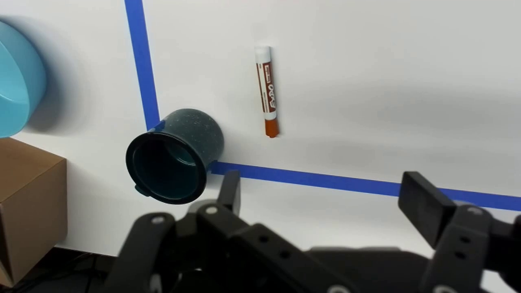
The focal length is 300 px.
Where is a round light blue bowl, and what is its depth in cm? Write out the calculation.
Pixel: (34, 77)
Edge pixels: (23, 34), (23, 128)
Span in pixels = 128 - 34 = 94 px
True span ~ 12.6 cm
Distance = focal length * true span / span in pixels = 300 * 12.6 / 94 = 40.2 cm
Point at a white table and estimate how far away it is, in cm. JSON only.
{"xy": [366, 81], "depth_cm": 36.0}
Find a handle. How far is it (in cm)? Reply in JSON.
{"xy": [142, 190], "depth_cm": 38.7}
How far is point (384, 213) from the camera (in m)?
0.45
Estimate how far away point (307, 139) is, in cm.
41.4
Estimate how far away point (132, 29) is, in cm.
38.3
